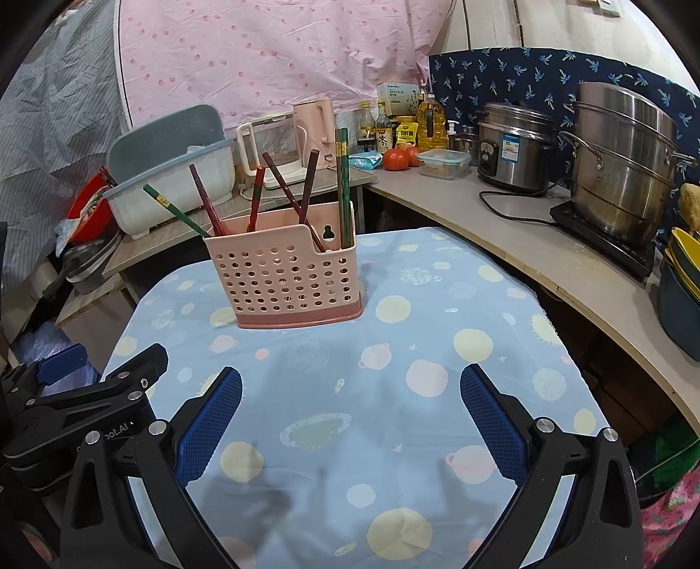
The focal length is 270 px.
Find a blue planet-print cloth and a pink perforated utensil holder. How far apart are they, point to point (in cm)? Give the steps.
Blue planet-print cloth: at (351, 455), depth ≈ 22.5 cm
Pink perforated utensil holder: at (273, 273), depth ≈ 32.1 cm
Gap in the image plane ≈ 20.1 cm
Depth gap = 32.1 - 22.5 = 9.6 cm
Total distance = √(gap in the image plane² + depth gap²) = √(20.1² + 9.6²) = 22.3 cm
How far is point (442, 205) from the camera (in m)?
0.59
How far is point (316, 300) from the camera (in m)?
0.35
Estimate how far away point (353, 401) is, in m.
0.27
